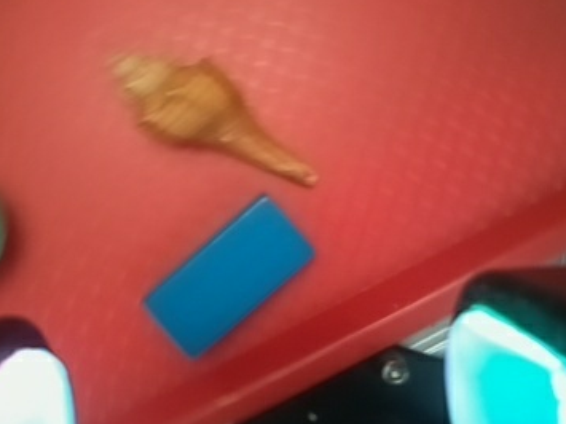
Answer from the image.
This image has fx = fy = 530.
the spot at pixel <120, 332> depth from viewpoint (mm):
208
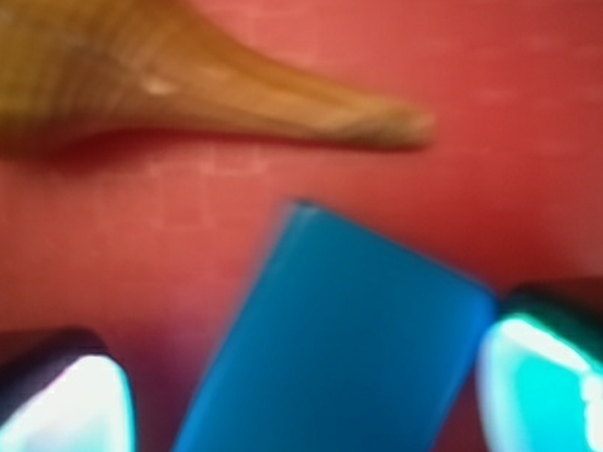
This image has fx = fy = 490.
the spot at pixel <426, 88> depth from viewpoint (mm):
74
